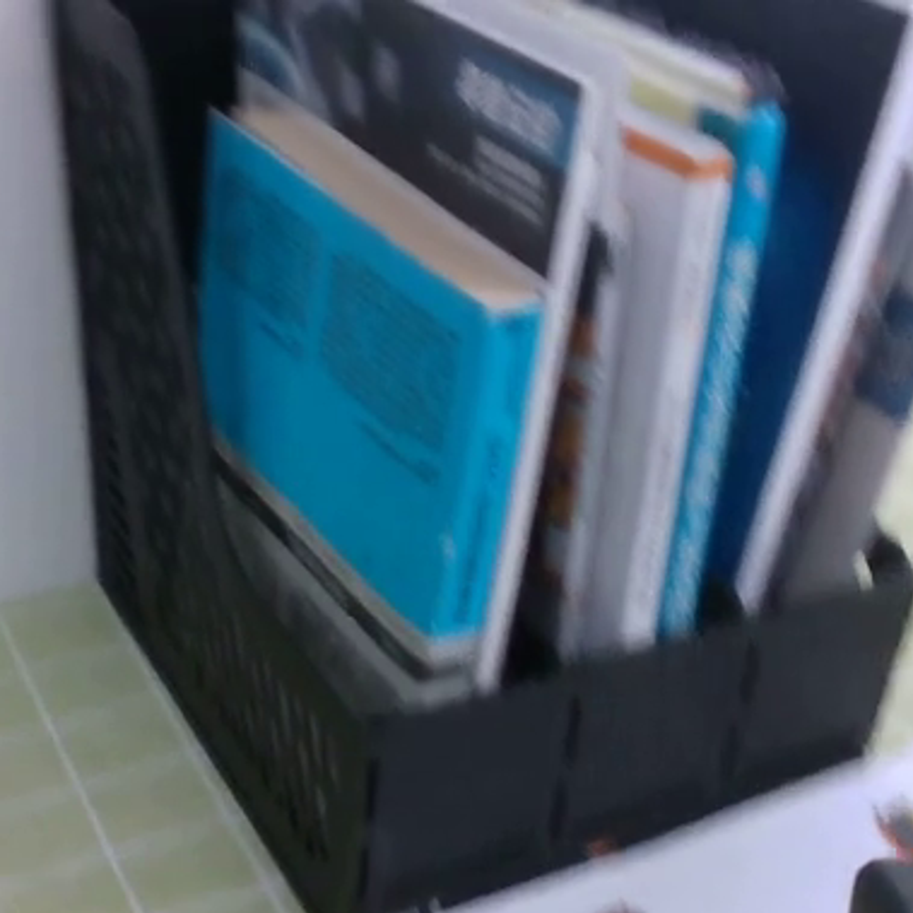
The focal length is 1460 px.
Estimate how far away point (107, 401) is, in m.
0.64
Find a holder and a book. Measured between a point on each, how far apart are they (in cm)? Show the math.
Holder: pixel (391, 817), depth ~ 49.2 cm
Book: pixel (364, 336), depth ~ 46.0 cm
Difference across the image ~ 15.7 cm
Depth difference = 49.2 - 46.0 = 3.2 cm
Total distance = sqrt(difference across the image**2 + depth difference**2) = sqrt(15.7**2 + 3.2**2) = 16.0 cm
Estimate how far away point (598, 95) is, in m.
0.39
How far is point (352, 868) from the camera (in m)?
0.50
